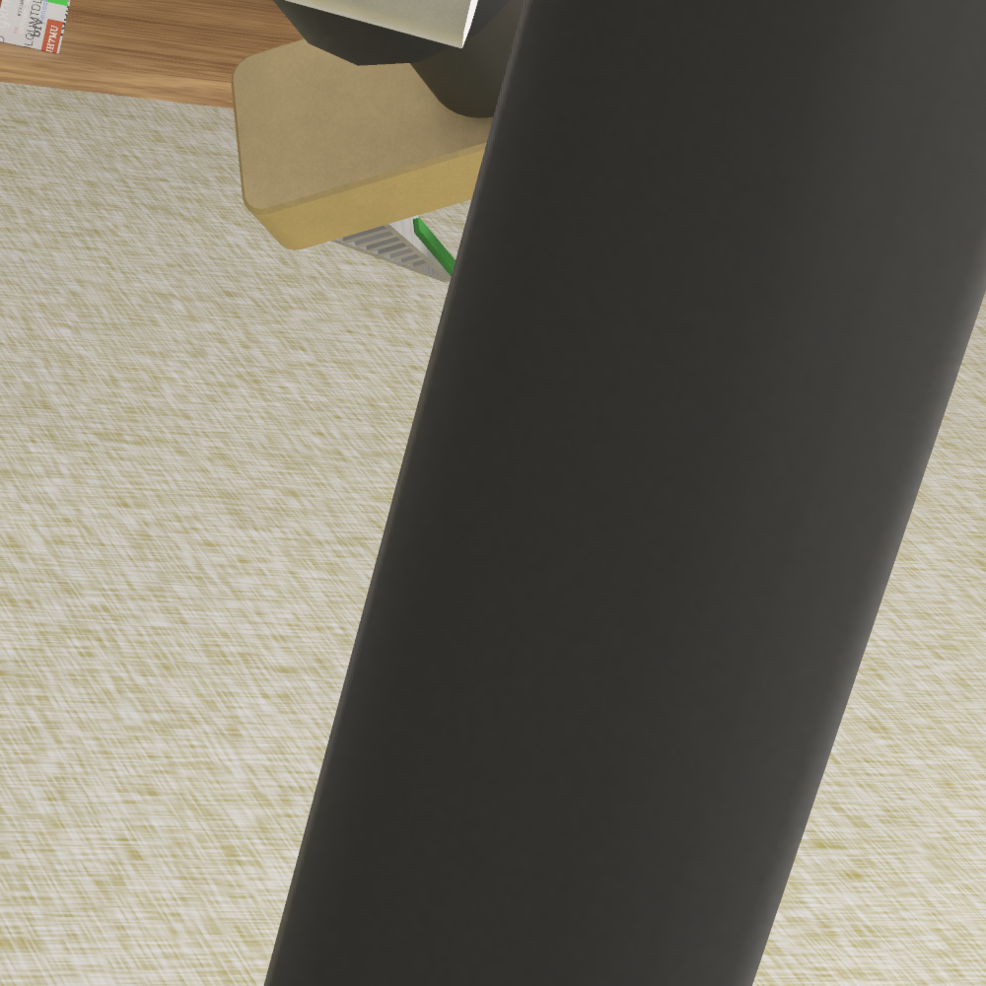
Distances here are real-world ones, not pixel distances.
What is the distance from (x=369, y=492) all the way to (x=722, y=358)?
3.807 feet

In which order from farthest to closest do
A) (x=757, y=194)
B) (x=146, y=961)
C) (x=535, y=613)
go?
(x=146, y=961) > (x=535, y=613) > (x=757, y=194)

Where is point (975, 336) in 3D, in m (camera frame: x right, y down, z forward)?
(0.284, -0.092, 2.116)

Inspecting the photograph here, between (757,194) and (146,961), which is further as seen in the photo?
(146,961)

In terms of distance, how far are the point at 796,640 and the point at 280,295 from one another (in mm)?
1362

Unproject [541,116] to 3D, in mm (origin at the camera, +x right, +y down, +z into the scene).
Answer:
(7, -53, 503)

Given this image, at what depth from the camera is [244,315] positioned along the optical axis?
1.830m

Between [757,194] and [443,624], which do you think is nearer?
[757,194]

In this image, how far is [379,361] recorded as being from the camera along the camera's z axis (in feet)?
5.964

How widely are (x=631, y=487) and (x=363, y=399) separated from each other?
1.258 meters

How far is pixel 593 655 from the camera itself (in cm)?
51.9

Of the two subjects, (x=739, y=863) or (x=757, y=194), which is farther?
(x=739, y=863)

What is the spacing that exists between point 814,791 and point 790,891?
0.839 meters

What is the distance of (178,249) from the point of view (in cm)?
189.7

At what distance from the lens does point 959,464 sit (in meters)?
1.899

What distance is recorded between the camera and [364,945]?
0.553m

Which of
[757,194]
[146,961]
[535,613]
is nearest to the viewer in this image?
[757,194]

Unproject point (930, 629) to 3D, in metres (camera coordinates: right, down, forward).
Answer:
(0.204, 0.064, 1.674)

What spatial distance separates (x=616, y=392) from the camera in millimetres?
502

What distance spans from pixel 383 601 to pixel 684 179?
9.2 cm

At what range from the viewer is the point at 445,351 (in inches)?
20.77

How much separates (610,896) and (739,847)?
2.1 centimetres

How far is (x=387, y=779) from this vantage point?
0.543m
